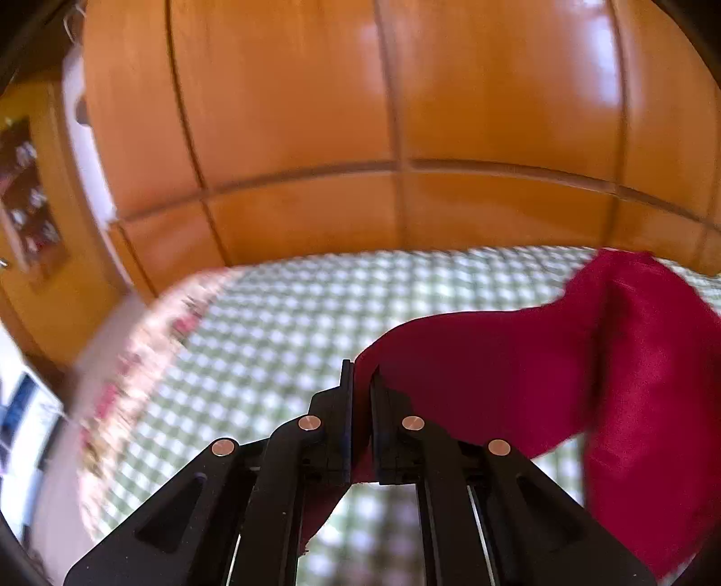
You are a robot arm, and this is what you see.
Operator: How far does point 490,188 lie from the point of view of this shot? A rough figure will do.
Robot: About 38 centimetres.
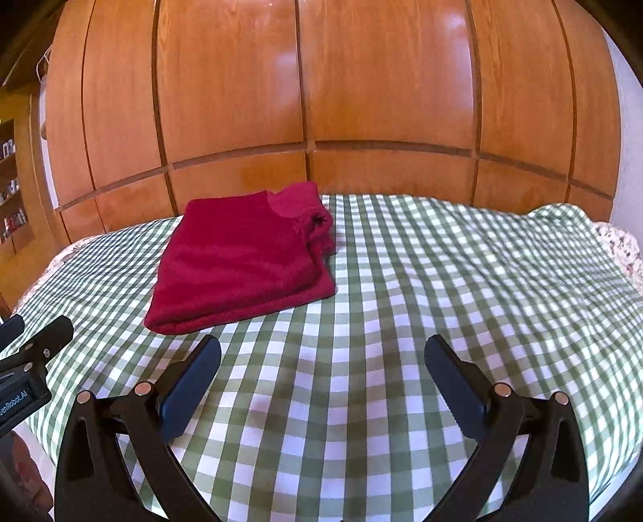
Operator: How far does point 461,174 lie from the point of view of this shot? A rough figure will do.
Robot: About 49 centimetres.
